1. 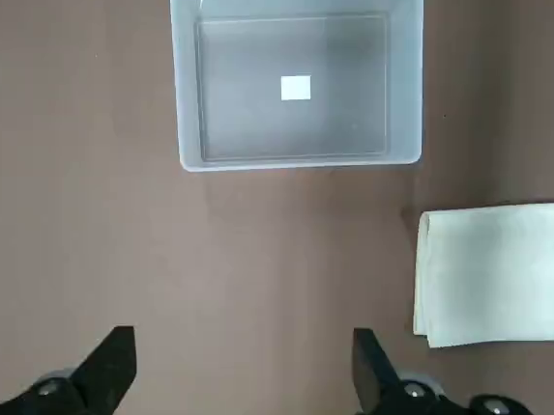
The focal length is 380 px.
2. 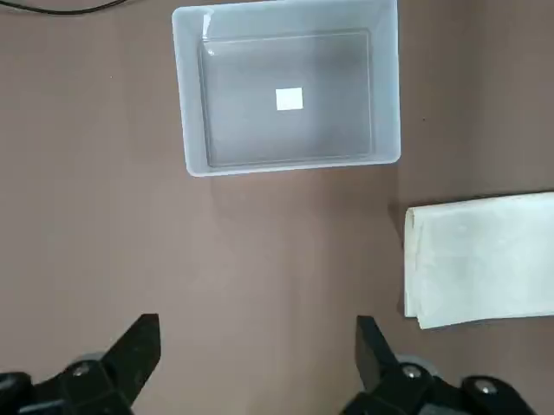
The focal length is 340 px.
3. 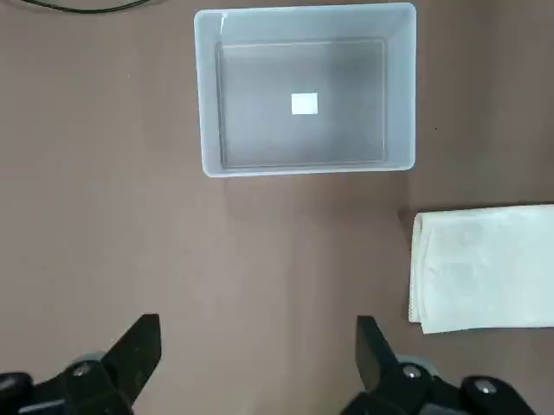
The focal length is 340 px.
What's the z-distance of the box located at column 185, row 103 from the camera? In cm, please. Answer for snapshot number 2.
Roughly 51.4 cm from the viewpoint.
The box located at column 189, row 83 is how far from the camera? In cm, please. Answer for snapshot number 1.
53.8 cm or so.
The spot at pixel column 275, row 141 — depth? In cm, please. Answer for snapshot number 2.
Close to 60.2 cm.
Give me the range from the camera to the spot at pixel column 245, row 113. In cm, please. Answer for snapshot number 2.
It's about 59.6 cm away.
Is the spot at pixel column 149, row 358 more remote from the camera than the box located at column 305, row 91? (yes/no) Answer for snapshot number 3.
no
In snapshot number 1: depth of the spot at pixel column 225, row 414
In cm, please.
64.6 cm.
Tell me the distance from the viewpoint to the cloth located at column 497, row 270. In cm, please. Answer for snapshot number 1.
Depth: 61.4 cm.
